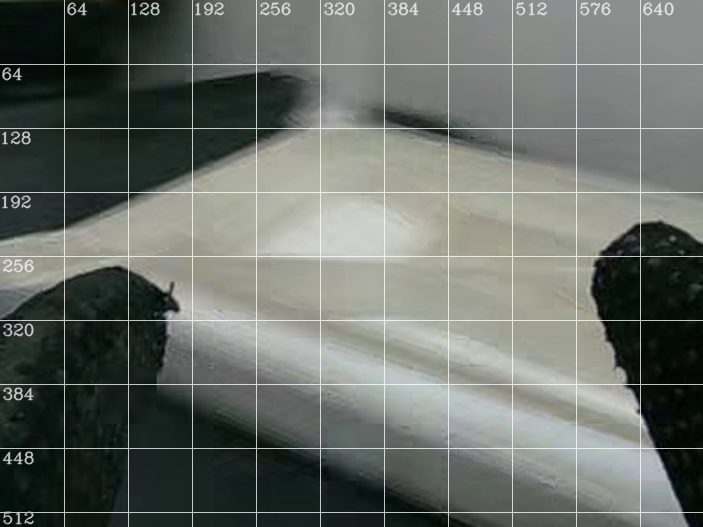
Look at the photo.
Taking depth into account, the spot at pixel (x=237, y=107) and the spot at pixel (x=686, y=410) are 736 millimeters apart.
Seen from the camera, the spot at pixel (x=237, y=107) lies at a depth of 776 millimeters.
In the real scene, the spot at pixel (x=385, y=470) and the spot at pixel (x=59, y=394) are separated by 247 millimeters, point to point.
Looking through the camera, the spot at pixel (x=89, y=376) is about 76 millimeters away.
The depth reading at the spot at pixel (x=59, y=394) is 69 millimeters.
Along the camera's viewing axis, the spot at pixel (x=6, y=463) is 61 millimeters out.
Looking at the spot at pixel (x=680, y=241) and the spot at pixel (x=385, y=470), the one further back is the spot at pixel (x=385, y=470).
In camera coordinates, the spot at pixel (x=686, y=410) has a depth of 82 millimeters.
